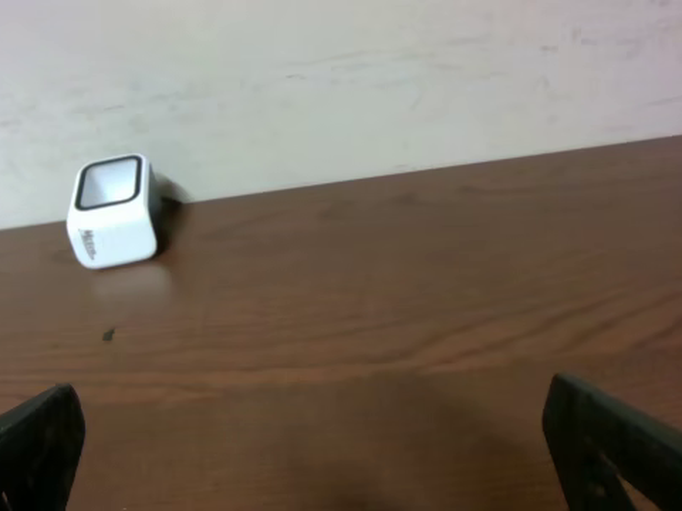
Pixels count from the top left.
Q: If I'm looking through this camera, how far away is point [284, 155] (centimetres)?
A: 59
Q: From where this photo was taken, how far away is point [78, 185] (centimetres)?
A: 50
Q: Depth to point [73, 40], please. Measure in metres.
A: 0.50
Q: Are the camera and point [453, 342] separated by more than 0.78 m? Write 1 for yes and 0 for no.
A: 0
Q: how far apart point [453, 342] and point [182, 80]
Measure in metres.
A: 0.43
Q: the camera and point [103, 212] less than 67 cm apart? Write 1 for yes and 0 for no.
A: 1
